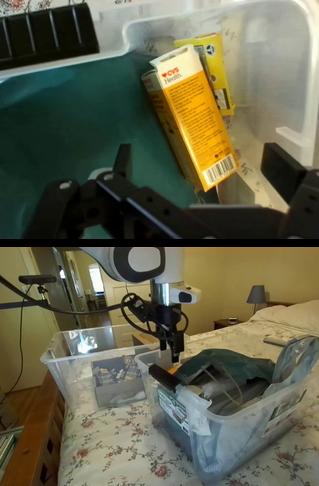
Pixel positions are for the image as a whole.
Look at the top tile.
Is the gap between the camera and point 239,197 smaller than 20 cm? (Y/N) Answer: N
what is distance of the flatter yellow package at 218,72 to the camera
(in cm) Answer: around 23.3 cm
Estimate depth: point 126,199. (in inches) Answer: around 3.6 in
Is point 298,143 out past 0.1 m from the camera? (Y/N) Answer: Y
